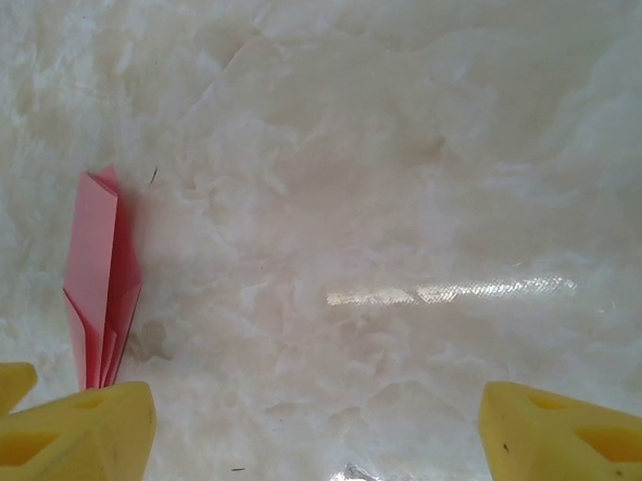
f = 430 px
* **the paper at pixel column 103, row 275 offset from the jaw tips along pointing direction:** 0.201 meters
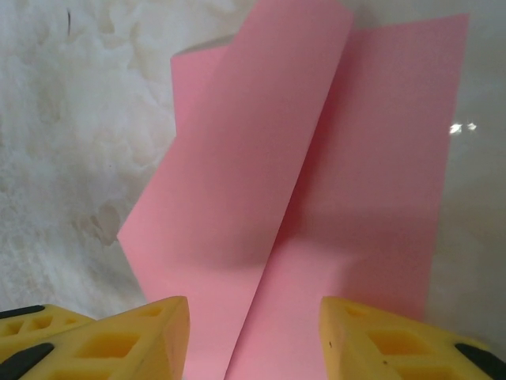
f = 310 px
* **the pink paper sheet at pixel column 356, row 239 offset from the jaw tips along pointing direction:** 0.007 meters
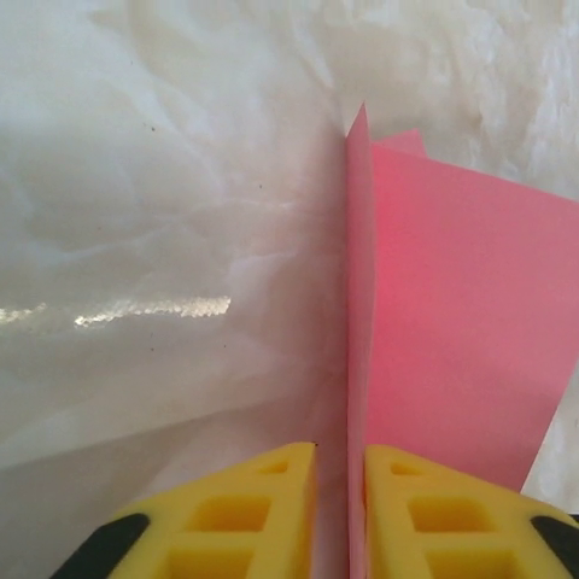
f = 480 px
* **the pink paper sheet at pixel column 454, row 308 offset from the jaw tips along pointing direction:** 0.062 meters
